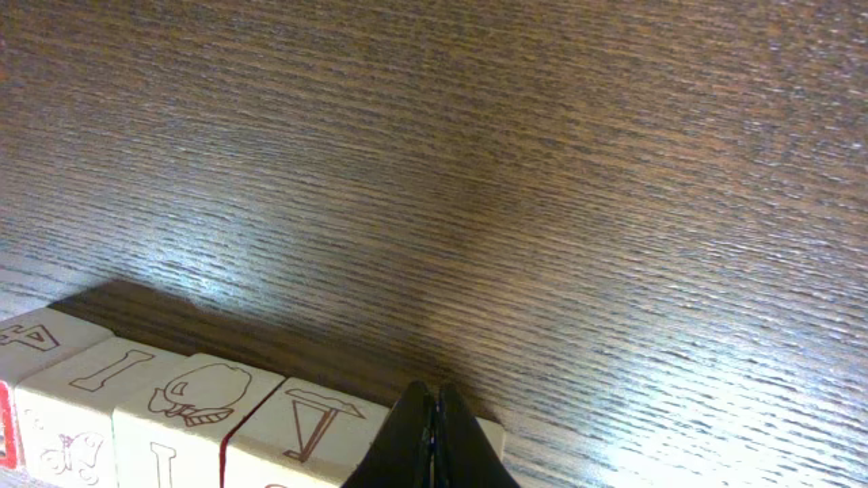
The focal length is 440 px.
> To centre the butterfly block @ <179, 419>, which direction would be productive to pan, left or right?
Left
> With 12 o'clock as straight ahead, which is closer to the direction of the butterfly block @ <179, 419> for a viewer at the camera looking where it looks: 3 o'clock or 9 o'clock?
9 o'clock
